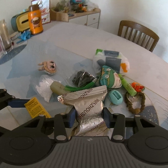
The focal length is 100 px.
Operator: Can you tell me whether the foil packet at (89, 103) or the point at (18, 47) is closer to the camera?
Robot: the foil packet at (89, 103)
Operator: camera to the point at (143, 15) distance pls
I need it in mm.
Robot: approximately 710 mm
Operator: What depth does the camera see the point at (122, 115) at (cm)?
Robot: approximately 8.9 cm
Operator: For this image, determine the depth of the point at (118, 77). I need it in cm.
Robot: approximately 24.9 cm
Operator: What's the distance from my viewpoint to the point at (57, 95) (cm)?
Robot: approximately 24.8 cm
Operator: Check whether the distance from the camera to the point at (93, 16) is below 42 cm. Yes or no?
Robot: no
